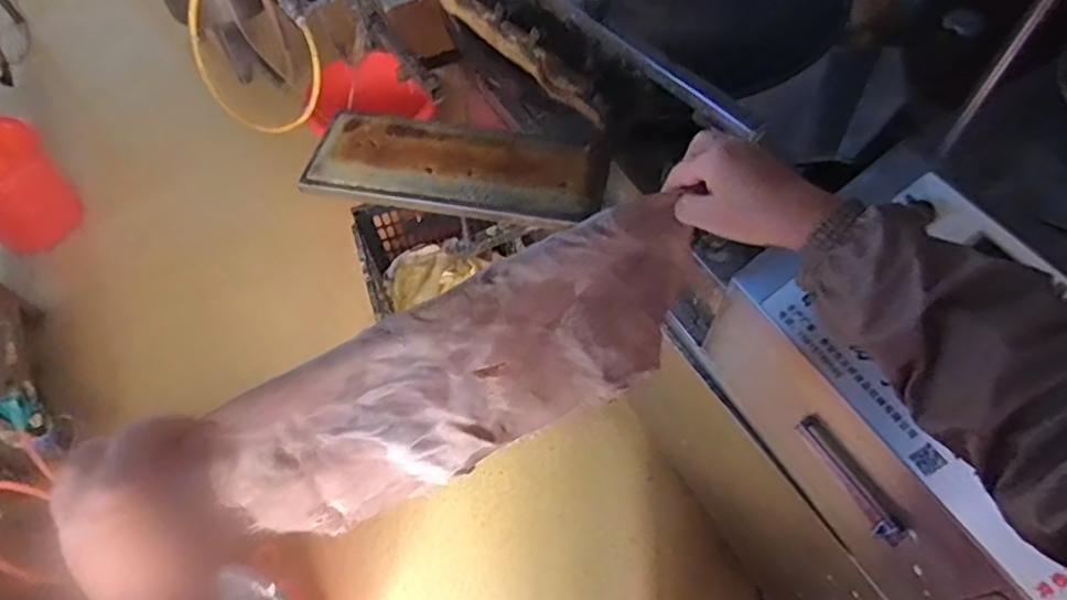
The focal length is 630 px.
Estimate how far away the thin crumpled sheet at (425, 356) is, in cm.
53.5
